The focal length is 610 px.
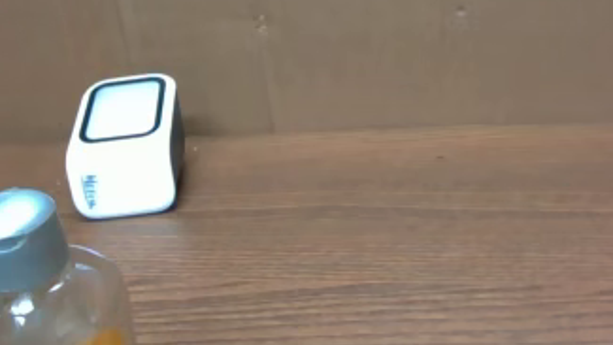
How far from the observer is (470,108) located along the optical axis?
605 mm

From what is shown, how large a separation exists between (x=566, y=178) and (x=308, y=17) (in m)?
0.276

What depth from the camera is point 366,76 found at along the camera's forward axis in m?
0.608

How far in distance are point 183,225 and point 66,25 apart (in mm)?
286

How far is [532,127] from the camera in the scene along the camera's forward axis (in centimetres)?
59.5

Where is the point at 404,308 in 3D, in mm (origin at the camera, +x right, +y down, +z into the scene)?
(61, 85, 386)

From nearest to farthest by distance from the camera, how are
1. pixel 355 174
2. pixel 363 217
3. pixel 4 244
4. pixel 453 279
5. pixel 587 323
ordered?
pixel 4 244
pixel 587 323
pixel 453 279
pixel 363 217
pixel 355 174

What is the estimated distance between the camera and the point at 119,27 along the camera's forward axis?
631mm

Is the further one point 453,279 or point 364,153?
point 364,153

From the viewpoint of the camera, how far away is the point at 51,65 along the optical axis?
2.183ft

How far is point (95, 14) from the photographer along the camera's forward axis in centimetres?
62.9

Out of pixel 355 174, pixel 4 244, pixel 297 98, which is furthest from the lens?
pixel 297 98

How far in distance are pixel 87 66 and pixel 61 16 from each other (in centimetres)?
5.9

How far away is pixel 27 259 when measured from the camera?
21.0 cm

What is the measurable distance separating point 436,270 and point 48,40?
1.591ft

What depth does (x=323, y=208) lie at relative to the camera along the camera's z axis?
0.503 metres

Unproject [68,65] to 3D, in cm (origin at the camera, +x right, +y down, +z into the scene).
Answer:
(-26.1, -11.8, 66.1)

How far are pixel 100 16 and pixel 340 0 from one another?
0.825ft

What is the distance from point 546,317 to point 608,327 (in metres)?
0.033

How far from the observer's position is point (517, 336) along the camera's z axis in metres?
0.353

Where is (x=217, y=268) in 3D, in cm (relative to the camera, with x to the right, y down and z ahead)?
(-6.4, 7.0, 44.6)

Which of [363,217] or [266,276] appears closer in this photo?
[266,276]

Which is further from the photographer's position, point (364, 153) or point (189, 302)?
point (364, 153)
